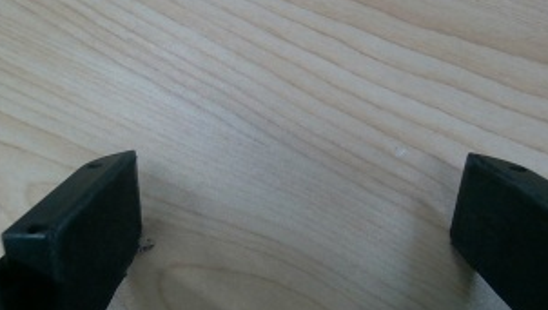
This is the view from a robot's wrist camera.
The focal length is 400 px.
Query: I'd like to know the distance between point (547, 307) and point (29, 116). Give it in centimeters. Digits only.
Result: 14.0
Query: Looking at this photo, what's the depth of point (298, 261)? Give it in centimeters. Digits only.
Result: 10.4
Query: Tell me how far it is between point (487, 147) and point (298, 261). Give it in centimeters. Digits only.
Result: 6.6
Query: Is point (518, 26) or point (487, 147) the nearer one?
Result: point (487, 147)
